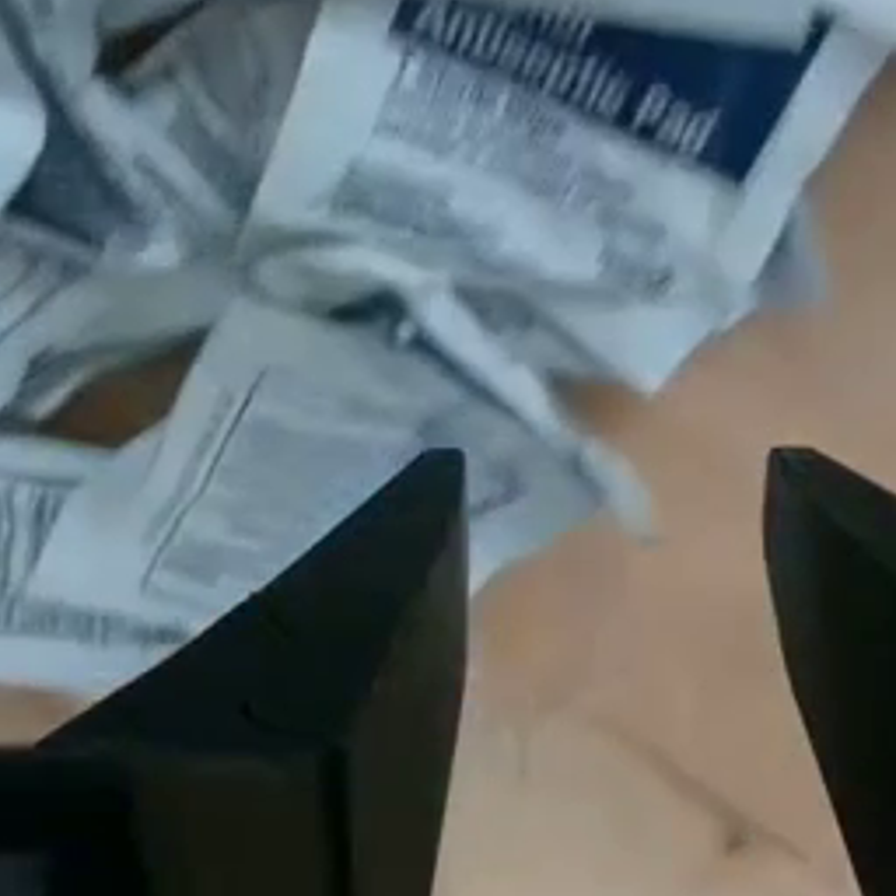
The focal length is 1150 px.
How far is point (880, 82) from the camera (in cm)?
11.4
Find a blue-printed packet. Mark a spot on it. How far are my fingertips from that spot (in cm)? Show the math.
Where the fingertips would meet: pixel (650, 521), depth ≈ 10.9 cm
Blue-printed packet: pixel (565, 159), depth ≈ 11.4 cm
Ahead = object depth − fingertip depth = 11.4 − 10.9 = 0.5 cm
Right of the fingertips ≈ -0.8 cm
Down from the fingertips ≈ -3.5 cm
Total distance = √(ahead² + right² + down²) = √(0.5² + (-0.8)² + (-3.5)²) = 3.6 cm
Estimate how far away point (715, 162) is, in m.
0.112
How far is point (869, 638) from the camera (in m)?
0.083
